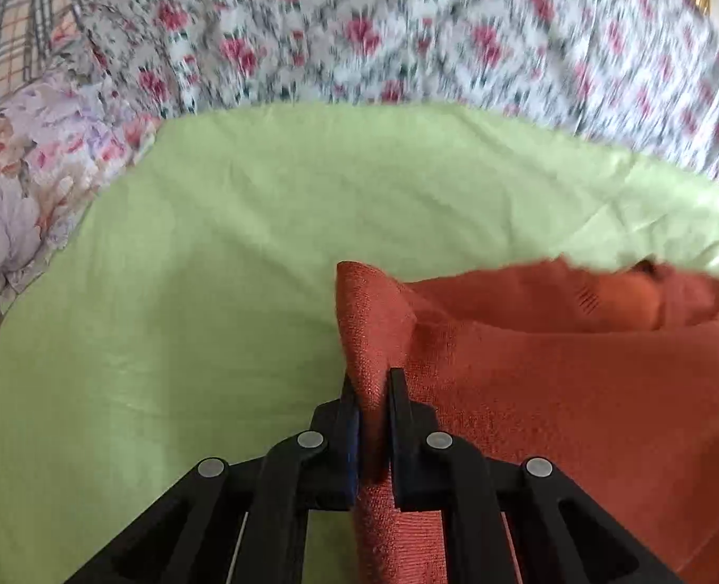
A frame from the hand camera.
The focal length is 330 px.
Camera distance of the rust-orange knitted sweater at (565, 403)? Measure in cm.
11.6 centimetres
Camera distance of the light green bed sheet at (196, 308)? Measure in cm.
19.0 centimetres
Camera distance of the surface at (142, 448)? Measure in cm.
13.0 centimetres
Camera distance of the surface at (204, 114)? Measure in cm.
32.2 centimetres
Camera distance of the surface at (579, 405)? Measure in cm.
11.5 centimetres
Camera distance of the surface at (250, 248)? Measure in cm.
22.1 centimetres
